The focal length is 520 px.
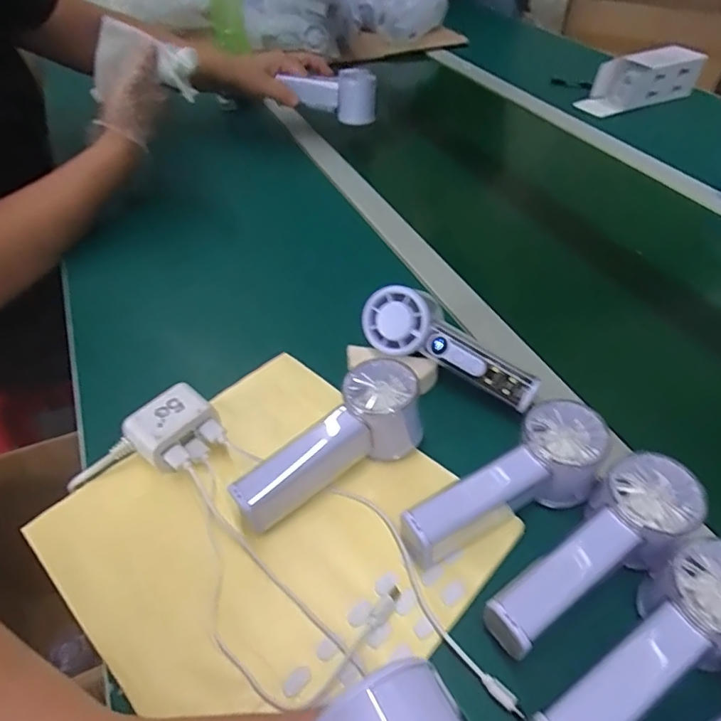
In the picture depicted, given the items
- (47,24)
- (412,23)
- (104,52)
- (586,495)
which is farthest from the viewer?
(412,23)

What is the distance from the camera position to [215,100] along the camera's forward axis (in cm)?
85.4

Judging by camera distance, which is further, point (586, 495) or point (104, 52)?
point (104, 52)

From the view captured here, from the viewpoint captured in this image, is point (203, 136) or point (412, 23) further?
point (412, 23)

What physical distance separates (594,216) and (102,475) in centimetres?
144.0

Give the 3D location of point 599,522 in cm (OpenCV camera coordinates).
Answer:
(14.7, 10.0, 31.8)

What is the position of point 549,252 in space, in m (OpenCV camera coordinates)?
(0.606, -0.347, 1.658)

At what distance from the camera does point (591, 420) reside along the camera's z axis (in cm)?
35.1

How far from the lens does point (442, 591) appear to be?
0.329 meters

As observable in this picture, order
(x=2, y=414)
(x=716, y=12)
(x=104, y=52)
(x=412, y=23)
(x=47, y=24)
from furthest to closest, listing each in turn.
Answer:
(x=716, y=12) > (x=412, y=23) > (x=2, y=414) > (x=47, y=24) > (x=104, y=52)

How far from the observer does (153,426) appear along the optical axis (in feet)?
1.243

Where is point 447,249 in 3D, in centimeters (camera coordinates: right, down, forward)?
(28.6, -36.5, 170.1)

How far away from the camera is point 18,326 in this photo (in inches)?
28.02

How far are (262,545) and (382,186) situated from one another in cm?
136.4

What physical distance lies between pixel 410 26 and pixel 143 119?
828 millimetres

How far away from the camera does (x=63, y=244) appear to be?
618mm

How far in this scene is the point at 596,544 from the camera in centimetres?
31.1

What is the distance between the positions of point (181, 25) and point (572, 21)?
125.6 centimetres

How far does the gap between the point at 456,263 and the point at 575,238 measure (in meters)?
0.367

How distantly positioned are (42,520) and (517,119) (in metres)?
1.902

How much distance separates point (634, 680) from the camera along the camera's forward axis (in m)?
0.265

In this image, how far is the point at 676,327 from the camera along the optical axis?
55.8 centimetres

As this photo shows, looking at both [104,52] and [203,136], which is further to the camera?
[203,136]
